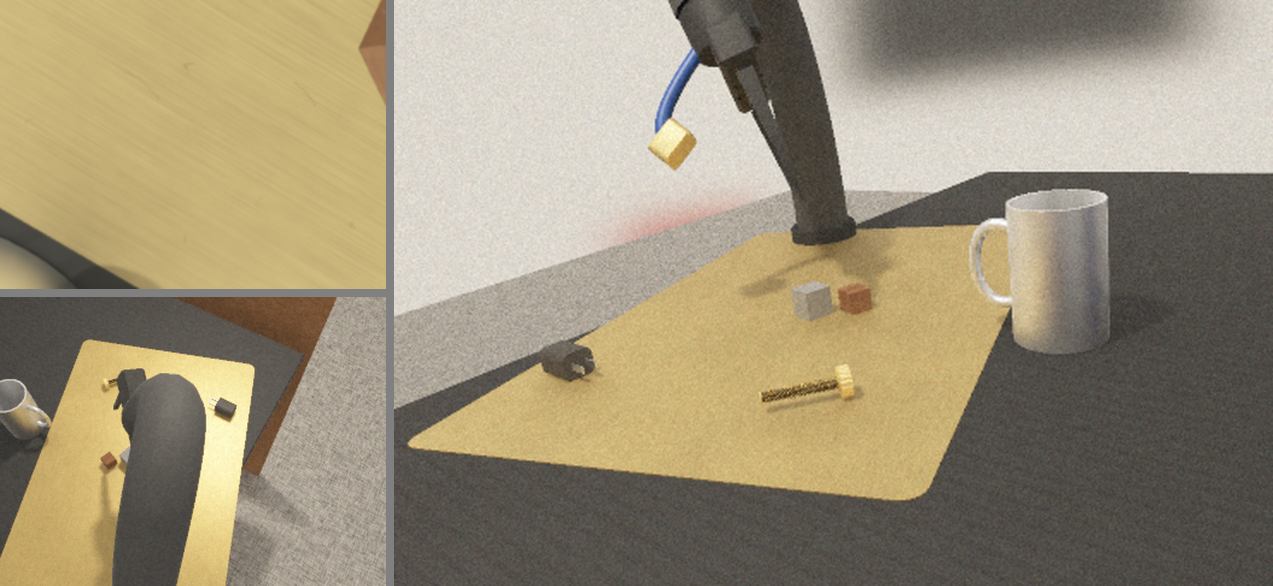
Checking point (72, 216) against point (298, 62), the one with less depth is point (298, 62).
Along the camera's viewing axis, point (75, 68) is 26.9 cm out.
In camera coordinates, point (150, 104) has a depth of 26.8 cm.
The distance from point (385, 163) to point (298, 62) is 3.2 cm.
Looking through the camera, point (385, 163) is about 25.0 cm away.
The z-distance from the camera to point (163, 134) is 27.4 cm.
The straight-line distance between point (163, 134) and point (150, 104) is 0.9 cm.
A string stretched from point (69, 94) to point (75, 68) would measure 1.0 cm.
